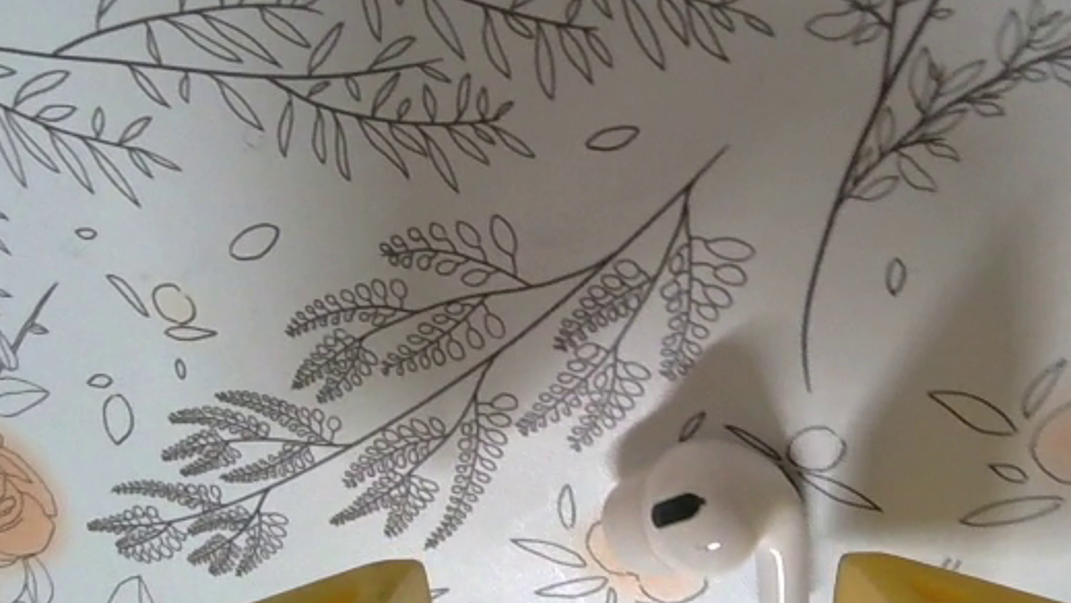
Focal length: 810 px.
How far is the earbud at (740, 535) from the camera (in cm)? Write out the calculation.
Actual size ≈ 2.5 cm
Edge pixels: (633, 477), (807, 572)
Size in pixels = √((807 - 633)² + (572 - 477)²) = 198 px
Distance from the camera = focal length × actual size / size in pixels = 810 × 2.5 / 198 = 10.2 cm
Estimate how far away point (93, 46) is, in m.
0.09
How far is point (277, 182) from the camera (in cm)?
9.6
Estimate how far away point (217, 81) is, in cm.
9.2
